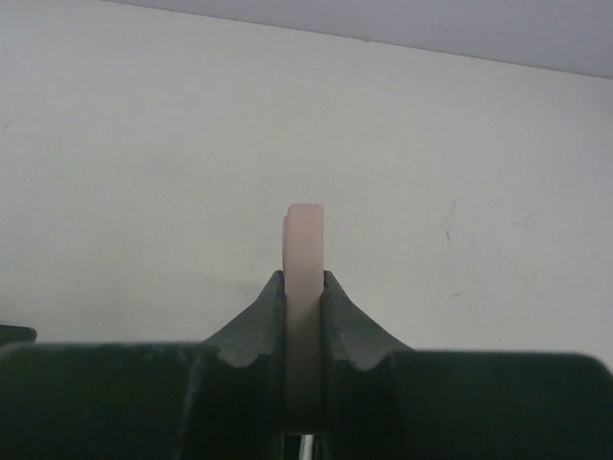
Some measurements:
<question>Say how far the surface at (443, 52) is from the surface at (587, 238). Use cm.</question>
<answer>About 31.7 cm apart.</answer>
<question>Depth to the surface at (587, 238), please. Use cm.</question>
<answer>44.1 cm from the camera.</answer>
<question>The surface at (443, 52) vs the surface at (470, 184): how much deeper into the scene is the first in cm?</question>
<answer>That's about 8.4 cm.</answer>
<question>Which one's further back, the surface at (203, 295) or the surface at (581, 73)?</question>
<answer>It's the surface at (581, 73).</answer>
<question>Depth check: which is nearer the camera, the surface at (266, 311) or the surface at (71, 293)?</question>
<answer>The surface at (266, 311) is closer to the camera.</answer>
